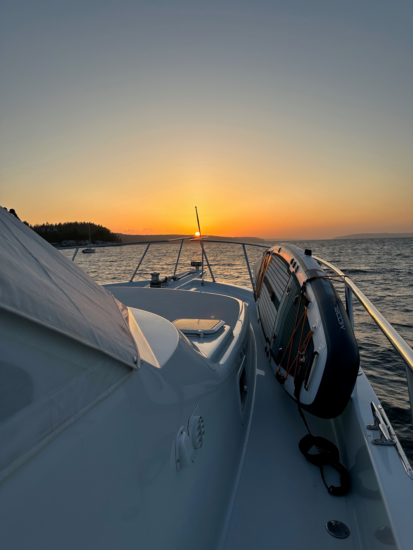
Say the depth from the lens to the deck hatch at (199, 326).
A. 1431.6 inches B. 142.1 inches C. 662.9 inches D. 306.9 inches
B
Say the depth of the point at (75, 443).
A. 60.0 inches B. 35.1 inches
A
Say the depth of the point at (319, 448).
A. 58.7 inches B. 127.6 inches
B
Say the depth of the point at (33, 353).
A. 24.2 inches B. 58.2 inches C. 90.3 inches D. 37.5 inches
B
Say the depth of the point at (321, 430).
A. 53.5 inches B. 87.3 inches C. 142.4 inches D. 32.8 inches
C
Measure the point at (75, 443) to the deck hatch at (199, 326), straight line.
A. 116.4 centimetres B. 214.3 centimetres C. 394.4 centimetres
B
